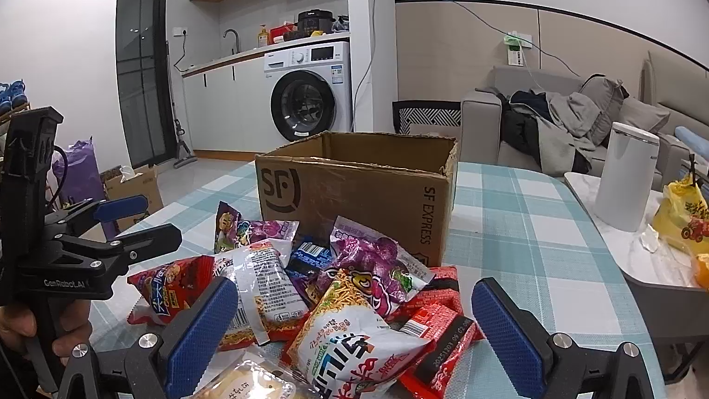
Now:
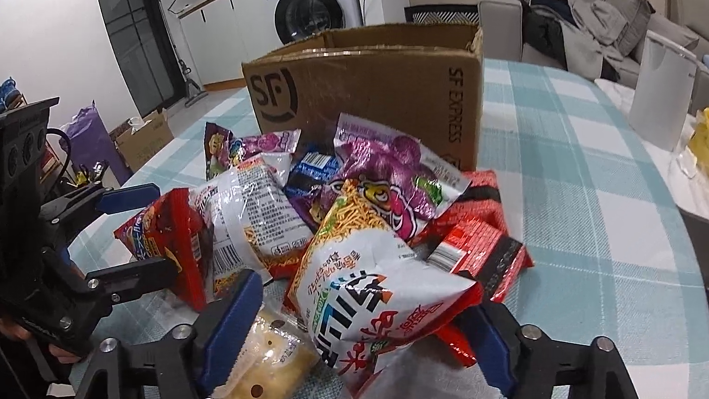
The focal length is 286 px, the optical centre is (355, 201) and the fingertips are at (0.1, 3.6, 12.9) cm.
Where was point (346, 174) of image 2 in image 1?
[339, 264]
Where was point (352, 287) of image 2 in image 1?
[345, 342]
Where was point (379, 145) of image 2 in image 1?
[366, 244]
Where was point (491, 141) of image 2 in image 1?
[457, 241]
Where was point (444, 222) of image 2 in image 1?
[412, 305]
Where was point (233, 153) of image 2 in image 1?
[240, 232]
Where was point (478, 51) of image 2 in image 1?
[449, 171]
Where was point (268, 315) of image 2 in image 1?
[268, 366]
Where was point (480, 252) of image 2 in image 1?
[439, 327]
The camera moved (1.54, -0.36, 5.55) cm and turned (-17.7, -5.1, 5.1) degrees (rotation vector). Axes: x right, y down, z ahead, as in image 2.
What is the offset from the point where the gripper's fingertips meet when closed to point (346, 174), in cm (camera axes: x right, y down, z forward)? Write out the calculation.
Match in image 1: (339, 264)
Lens distortion: small
With the camera's turn undone = (339, 264) rotated by (17.7, 5.1, -5.1) degrees = (366, 175)
Parallax in x = 366 - 346 = 20 px
Pixels from centre = 366 - 355 = 11 px
Depth = (focal length × move right - pixels from centre × move ahead) / parallax = (286 × 1.54 - 11 × 5.55) / 20 = (440.44 - 61.05) / 20 = 379.39 / 20 = 19.0 cm
Right of the camera = (x - centre x) × depth / focal length = (346 - 355) × 19.0 / 286 = -0.6 cm
Down from the camera = (y - centre y) × depth / focal length = (174 - 201) × 19.0 / 286 = -1.8 cm
Offset = (right, down, depth) - fingertips = (-0.6, -1.8, 19.0) - (0.1, 3.6, 12.9) = (-0.7, -5.4, 6.1) cm
Between the fingers? no
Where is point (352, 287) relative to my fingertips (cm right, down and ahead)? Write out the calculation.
Match in image 1: (345, 342)
Lens distortion: too large to triangulate
Depth by eye ≈ 10.9 cm
Right of the camera = (x - centre x) × depth / focal length = (352 - 355) × 10.9 / 286 = -0.1 cm
Down from the camera = (y - centre y) × depth / focal length = (287 - 201) × 10.9 / 286 = 3.3 cm
Offset = (right, down, depth) - fingertips = (-0.1, 3.3, 10.9) - (0.1, 3.6, 12.9) = (-0.2, -0.3, -2.0) cm
Between the fingers? yes
